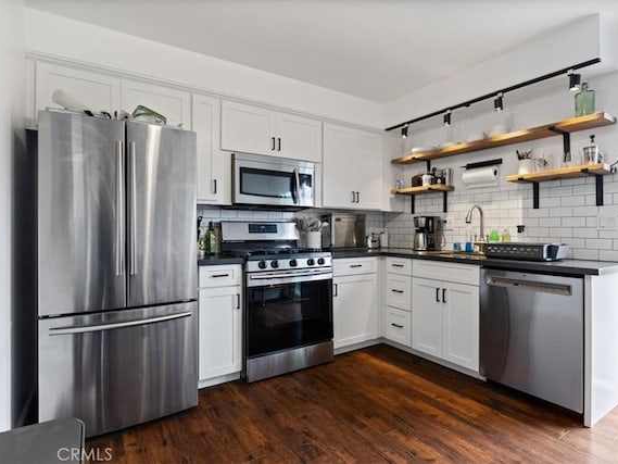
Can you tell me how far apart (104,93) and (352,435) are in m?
2.78

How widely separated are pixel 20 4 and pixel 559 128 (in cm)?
364

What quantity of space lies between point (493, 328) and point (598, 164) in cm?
132

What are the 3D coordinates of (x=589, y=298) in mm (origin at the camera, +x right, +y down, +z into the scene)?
(1672, 395, 2076)

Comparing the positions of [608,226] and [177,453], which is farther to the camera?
[608,226]

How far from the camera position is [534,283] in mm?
2320

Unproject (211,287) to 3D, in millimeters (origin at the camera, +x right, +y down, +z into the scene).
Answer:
(-722, 410, 2653)

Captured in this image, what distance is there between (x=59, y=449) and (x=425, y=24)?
2.84 m

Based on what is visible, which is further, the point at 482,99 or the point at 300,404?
the point at 482,99

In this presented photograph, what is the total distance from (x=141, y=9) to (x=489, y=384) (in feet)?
11.8

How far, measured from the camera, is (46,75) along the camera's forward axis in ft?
7.76

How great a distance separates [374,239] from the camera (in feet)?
14.2

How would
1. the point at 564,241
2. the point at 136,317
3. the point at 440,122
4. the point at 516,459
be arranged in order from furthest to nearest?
the point at 440,122 → the point at 564,241 → the point at 136,317 → the point at 516,459

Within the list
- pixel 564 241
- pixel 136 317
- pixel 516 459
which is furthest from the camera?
pixel 564 241

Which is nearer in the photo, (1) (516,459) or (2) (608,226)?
(1) (516,459)

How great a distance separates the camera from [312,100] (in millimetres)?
3451

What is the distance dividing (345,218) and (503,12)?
2371mm

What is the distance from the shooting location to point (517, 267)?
2.40 metres

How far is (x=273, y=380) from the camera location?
2.81 m

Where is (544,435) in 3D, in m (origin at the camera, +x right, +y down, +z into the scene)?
(1.35, 1.17, 2.01)

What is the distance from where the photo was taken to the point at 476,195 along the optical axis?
3.42 metres

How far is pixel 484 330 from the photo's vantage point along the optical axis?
263 cm

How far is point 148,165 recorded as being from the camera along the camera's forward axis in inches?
86.0
